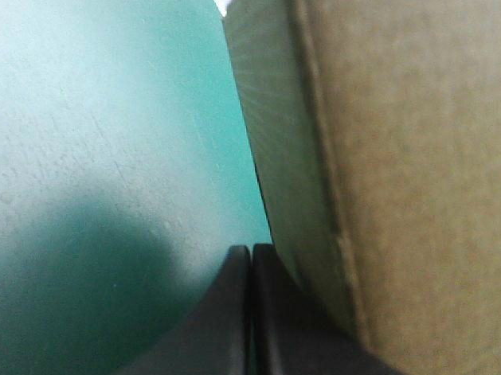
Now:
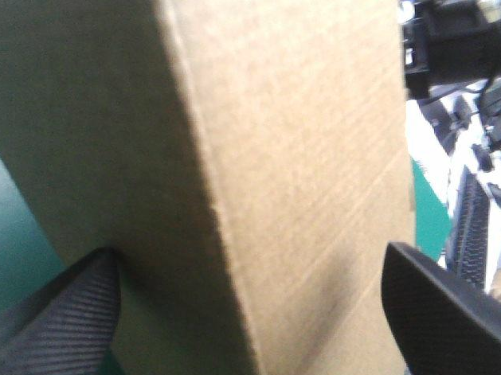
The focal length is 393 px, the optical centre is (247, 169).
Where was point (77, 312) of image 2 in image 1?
on the gripper
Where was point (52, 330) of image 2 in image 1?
on the gripper
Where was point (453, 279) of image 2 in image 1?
on the gripper
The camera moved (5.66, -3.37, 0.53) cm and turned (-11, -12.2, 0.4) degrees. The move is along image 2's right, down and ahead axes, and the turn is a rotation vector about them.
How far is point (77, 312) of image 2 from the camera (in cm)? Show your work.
Same point in image 1: it moves with the camera, so can't triangulate
Estimated depth ~ 9.4 cm
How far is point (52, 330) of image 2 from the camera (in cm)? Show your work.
Same point in image 1: it moves with the camera, so can't triangulate
Estimated depth ~ 8.3 cm
